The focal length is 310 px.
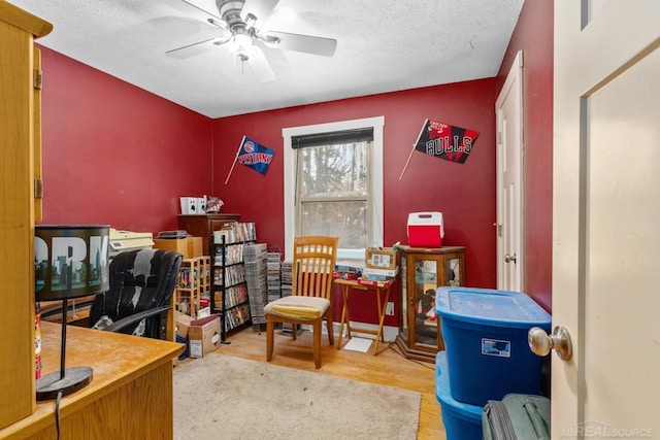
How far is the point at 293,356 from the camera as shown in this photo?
275 cm

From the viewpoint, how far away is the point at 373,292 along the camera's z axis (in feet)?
10.6

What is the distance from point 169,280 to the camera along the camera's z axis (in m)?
1.95

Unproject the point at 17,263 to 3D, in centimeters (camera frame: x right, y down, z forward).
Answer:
(-65, 9, 65)

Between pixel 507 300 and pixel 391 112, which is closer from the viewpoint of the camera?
pixel 507 300

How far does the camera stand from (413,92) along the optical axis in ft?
10.1

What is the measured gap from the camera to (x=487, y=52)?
2402 mm

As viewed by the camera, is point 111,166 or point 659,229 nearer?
point 659,229

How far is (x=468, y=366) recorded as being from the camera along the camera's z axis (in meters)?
1.29

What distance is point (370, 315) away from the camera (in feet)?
10.6

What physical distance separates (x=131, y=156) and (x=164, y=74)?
82cm

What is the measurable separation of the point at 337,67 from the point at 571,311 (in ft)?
8.33

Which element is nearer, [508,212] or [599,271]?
[599,271]

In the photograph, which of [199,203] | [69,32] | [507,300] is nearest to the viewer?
[507,300]

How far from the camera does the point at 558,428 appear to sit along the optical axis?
729mm

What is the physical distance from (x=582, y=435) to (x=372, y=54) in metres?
2.53

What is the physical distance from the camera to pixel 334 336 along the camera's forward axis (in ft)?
10.6

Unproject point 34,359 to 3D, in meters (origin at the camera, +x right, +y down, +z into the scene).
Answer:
(-0.66, 0.31, 0.69)

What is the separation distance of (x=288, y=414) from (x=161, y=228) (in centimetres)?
229

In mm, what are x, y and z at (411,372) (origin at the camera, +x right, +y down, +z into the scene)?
(650, 1211, 2447)

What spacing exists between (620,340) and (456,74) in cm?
280

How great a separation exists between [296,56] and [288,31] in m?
0.34

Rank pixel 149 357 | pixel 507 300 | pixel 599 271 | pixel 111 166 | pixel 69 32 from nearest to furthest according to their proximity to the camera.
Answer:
pixel 599 271, pixel 149 357, pixel 507 300, pixel 69 32, pixel 111 166
